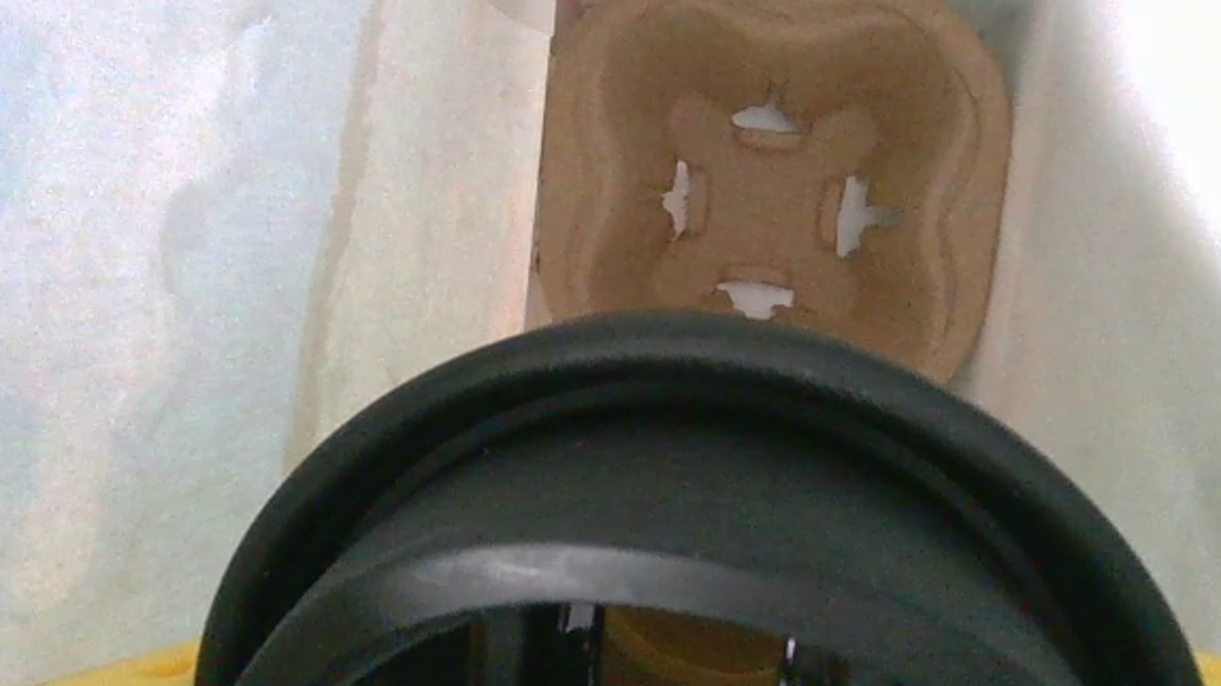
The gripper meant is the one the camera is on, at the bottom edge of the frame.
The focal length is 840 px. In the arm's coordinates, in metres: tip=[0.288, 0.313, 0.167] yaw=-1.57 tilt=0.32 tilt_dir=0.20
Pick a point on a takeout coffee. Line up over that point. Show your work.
Takeout coffee: pixel (699, 584)
Spot straight below the gripper: (671, 669)
Gap right in the image ≈ 0.005 m
Gap up in the image ≈ 0.027 m
Image right, in the arm's axes = (cos(yaw), sin(yaw)) = (cos(-1.57), sin(-1.57)) = (0.001, -1.000)
Image up, in the arm's axes = (-sin(yaw), cos(yaw)) = (1.000, 0.001)
Move = gap right × image right + gap up × image up = 0.005 × (0.001, -1.000) + 0.027 × (1.000, 0.001) = (0.027, -0.005) m
New position = tip + move = (0.288, 0.313) + (0.027, -0.005) = (0.315, 0.308) m
Distance to move = √(0.027² + (-0.005)²) = 0.027 m
Lined up already (within 0.02 m)? 0.027 ≥ 0.02, so no
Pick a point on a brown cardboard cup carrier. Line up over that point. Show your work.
Brown cardboard cup carrier: pixel (772, 137)
Spot straight below the gripper: (671, 669)
Gap right in the image ≈ 0.019 m
Gap up in the image ≈ 0.073 m
Image right, in the arm's axes = (cos(yaw), sin(yaw)) = (cos(-1.57), sin(-1.57)) = (0.001, -1.000)
Image up, in the arm's axes = (-sin(yaw), cos(yaw)) = (1.000, 0.001)
Move = gap right × image right + gap up × image up = 0.019 × (0.001, -1.000) + 0.073 × (1.000, 0.001) = (0.073, -0.019) m
New position = tip + move = (0.288, 0.313) + (0.073, -0.019) = (0.361, 0.294) m
Distance to move = √(0.073² + (-0.019)²) = 0.075 m
Lined up already (within 0.02 m)? 0.075 ≥ 0.02, so no
